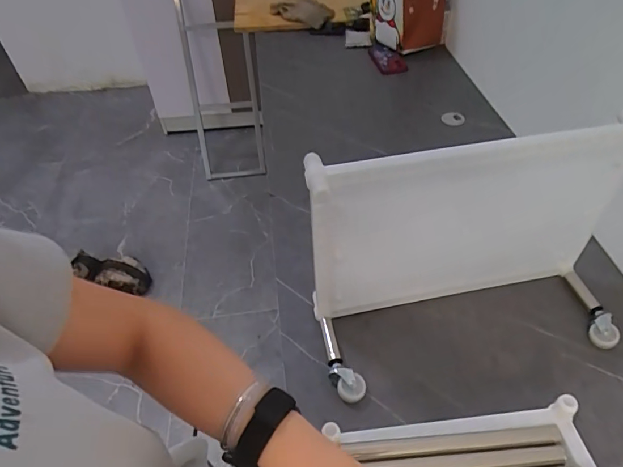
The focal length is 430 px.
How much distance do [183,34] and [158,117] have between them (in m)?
0.552

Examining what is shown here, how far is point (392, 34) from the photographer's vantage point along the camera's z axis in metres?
1.264

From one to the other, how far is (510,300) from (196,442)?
0.531 metres

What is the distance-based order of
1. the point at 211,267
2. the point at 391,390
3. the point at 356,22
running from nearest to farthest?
the point at 391,390, the point at 356,22, the point at 211,267

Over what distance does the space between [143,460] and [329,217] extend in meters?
0.327

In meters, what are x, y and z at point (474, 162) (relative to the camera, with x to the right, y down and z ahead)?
(0.200, -0.087, 0.525)

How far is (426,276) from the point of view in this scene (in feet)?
2.186

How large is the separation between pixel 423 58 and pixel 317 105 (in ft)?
1.174

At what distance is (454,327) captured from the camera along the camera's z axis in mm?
685

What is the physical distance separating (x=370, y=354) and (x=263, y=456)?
365mm

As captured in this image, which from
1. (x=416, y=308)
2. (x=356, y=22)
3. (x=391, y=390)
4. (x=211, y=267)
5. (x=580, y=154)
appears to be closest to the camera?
(x=580, y=154)

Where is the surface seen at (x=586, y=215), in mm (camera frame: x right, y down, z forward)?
(412, -27, 635)

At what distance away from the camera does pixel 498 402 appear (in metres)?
0.610

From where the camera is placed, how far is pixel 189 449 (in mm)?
431

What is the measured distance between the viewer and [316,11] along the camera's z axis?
137.8cm

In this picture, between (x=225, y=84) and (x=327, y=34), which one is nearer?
(x=327, y=34)

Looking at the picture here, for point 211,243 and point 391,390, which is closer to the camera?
point 391,390

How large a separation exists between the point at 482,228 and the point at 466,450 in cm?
29.1

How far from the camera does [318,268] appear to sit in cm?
60.4

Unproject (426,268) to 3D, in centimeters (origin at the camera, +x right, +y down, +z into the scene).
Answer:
(17.4, 5.4, 65.0)

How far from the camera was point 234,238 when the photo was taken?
1.753 metres

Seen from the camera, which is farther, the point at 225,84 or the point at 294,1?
the point at 225,84

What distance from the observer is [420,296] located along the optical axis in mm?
703
